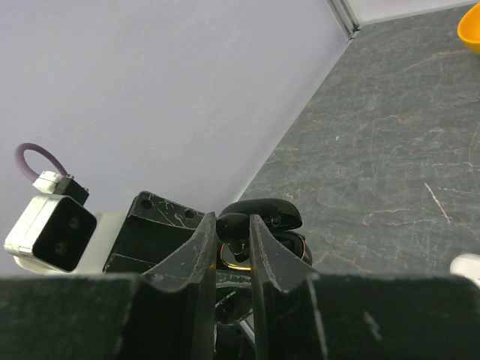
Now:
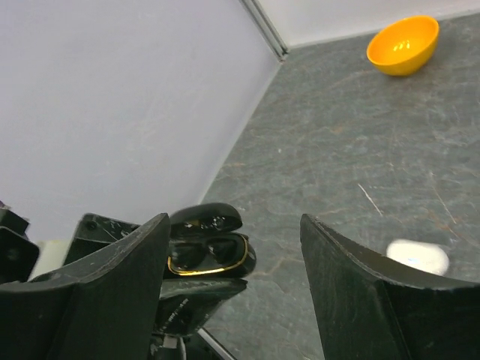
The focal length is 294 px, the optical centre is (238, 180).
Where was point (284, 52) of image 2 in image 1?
[355, 29]
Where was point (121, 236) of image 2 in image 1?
moved
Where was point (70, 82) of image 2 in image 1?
[132, 55]
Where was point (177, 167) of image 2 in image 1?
[228, 147]
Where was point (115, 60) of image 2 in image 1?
[176, 34]
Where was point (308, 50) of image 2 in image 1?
[383, 27]
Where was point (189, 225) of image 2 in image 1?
moved
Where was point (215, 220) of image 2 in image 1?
moved
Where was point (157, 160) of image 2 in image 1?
[209, 138]
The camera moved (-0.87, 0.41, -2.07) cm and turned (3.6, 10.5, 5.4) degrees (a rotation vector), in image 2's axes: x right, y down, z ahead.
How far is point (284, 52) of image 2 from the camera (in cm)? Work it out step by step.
Match in image 1: (355, 29)
Lens distortion: small
Corrected for the turn = (355, 29) rotated by (-3.6, -10.5, -5.4) degrees = (281, 51)
Disparity in x = 281 - 284 = -3 px, too small to triangulate
Depth by eye ≈ 87.0 cm
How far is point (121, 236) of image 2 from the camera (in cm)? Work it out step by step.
Match in image 1: it moved, so can't triangulate
Depth by eye ≈ 21.2 cm
